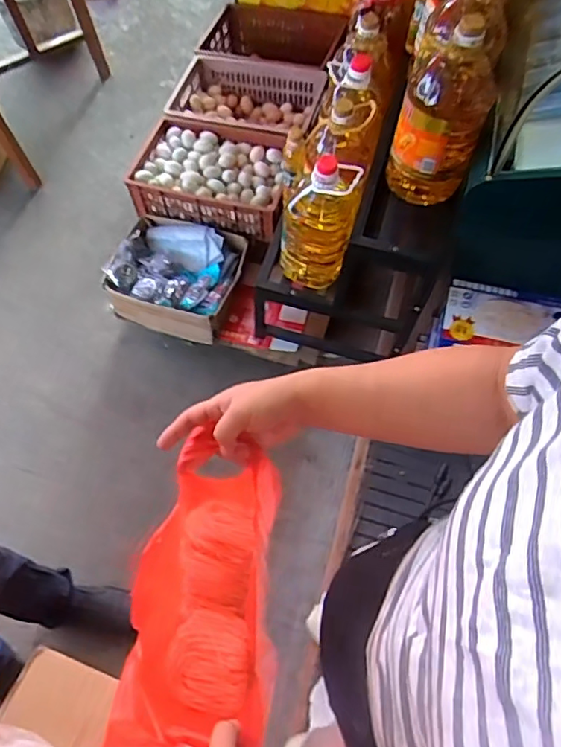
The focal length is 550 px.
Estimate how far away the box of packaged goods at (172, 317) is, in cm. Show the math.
Opposite edges: (108, 302), (247, 246)
Physical size ≈ 44.6 cm
Size in pixels = √((247 − 108)² + (302 − 246)²) = 150 px
Depth = focal length × physical size / size in pixels = 550 × 44.6 / 150 = 163.5 cm
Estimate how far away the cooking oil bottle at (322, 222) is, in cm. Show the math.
Opposite edges: (335, 156), (298, 287)
Physical size ≈ 30.6 cm
Size in pixels = √((335 − 298)² + (287 − 156)²) = 136 px
Depth = focal length × physical size / size in pixels = 550 × 30.6 / 136 = 123.8 cm
